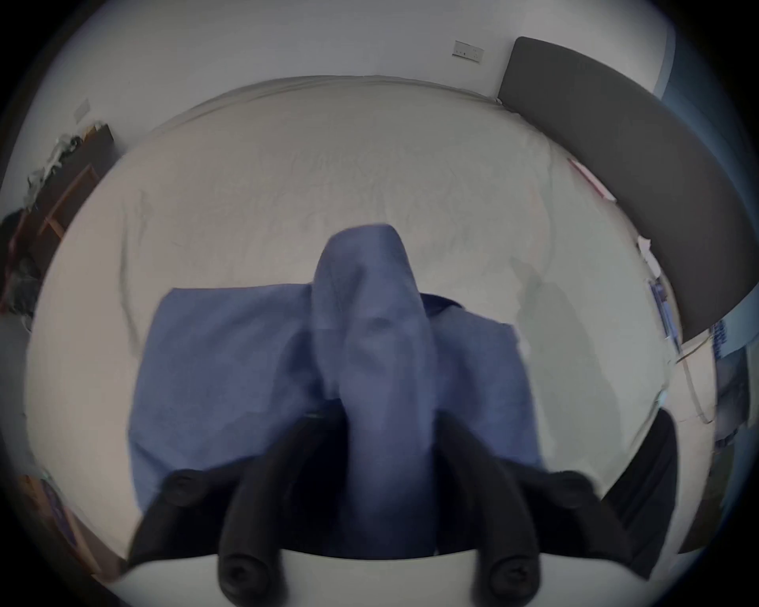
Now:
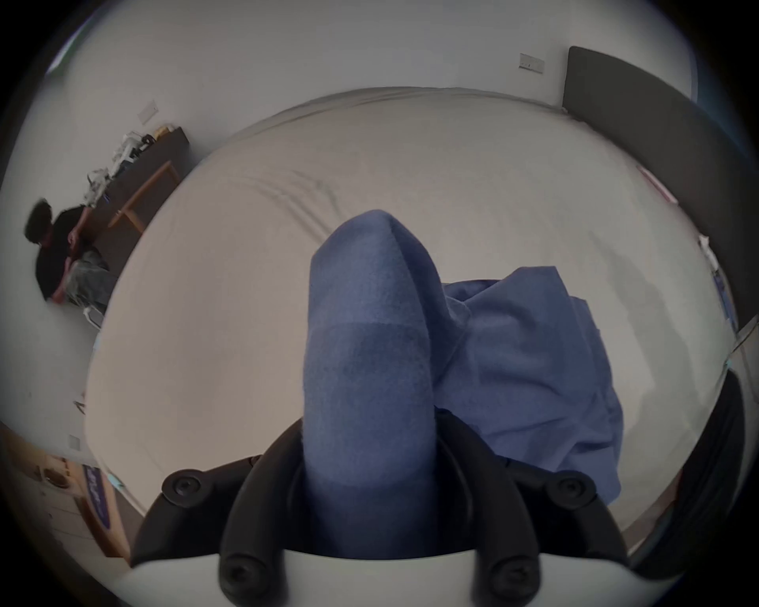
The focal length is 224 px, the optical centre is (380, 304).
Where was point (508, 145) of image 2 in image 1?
[357, 134]
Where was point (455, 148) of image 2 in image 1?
[279, 148]
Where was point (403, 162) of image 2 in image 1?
[213, 176]
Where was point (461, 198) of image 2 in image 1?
[225, 219]
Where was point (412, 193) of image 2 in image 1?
[190, 219]
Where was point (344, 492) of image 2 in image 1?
on the gripper
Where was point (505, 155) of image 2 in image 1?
[336, 148]
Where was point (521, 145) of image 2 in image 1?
[378, 132]
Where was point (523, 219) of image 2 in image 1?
[278, 238]
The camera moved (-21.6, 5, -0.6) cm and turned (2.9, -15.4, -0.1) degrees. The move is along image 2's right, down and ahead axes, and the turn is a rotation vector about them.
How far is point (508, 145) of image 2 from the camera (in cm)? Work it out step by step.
Same point in image 1: (357, 134)
Lens distortion: too large to triangulate
Estimated depth ≈ 33.8 cm
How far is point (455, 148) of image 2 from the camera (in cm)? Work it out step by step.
Same point in image 1: (279, 148)
Lens distortion: too large to triangulate
Estimated depth ≈ 33.0 cm
